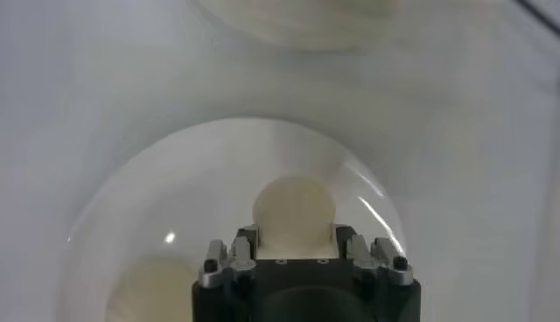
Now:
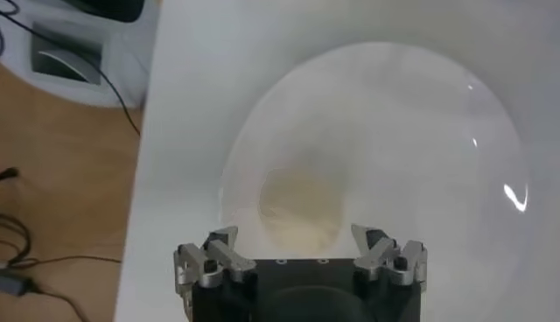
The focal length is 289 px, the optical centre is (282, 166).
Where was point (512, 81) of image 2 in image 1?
[388, 141]
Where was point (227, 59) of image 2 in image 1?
[66, 140]
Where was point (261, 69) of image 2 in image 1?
[108, 149]
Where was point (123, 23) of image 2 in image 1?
hidden
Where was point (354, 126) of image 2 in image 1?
[219, 204]
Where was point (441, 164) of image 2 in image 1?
hidden
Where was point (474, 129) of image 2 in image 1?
[349, 196]
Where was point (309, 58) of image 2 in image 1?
[164, 133]
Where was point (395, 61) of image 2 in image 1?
[253, 135]
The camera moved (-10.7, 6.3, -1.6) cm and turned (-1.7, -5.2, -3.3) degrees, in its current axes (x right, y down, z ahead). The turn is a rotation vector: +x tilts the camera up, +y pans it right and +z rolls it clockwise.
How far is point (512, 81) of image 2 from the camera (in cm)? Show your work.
Match in image 1: (388, 141)
Lens distortion: small
Without the rotation = (388, 141) rotated by (1.7, 5.2, 3.3) degrees = (421, 138)
Disparity in x = 421 - 512 = -91 px
Pixels from centre = 421 - 282 = 139 px
Depth = (focal length × move right - pixels from centre × move ahead) / disparity = (289 × (-10.7) - 139 × (-1.6)) / (-91) = (-3092.3 - (-222.4)) / (-91) = -2869.9 / (-91) = 31.5 cm
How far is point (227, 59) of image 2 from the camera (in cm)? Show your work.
Match in image 1: (66, 140)
Lens distortion: small
Without the rotation = (66, 140) rotated by (1.7, 5.2, 3.3) degrees = (106, 122)
Disparity in x = 106 - 227 = -121 px
Pixels from centre = 106 - 282 = -176 px
Depth = (focal length × move right - pixels from centre × move ahead) / disparity = (289 × (-10.7) - (-176) × (-1.6)) / (-121) = (-3092.3 - 281.6) / (-121) = -3373.9 / (-121) = 27.9 cm
